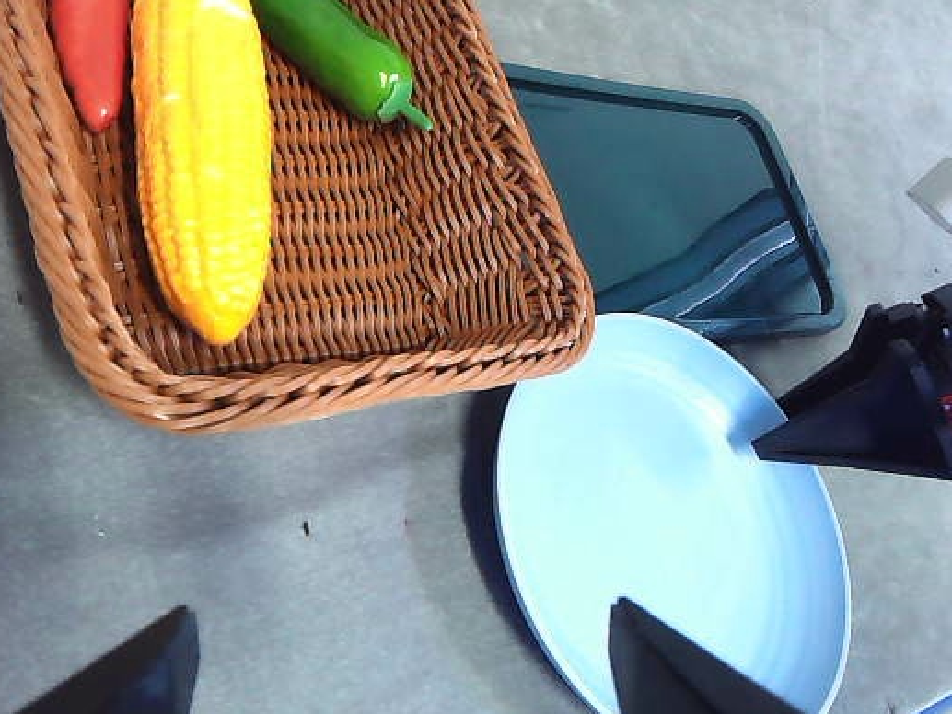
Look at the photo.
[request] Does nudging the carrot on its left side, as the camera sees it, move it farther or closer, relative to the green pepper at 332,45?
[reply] closer
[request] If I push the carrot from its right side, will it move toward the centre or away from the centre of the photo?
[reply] away from the centre
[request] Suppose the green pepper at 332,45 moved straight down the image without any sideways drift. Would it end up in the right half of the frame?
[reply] no
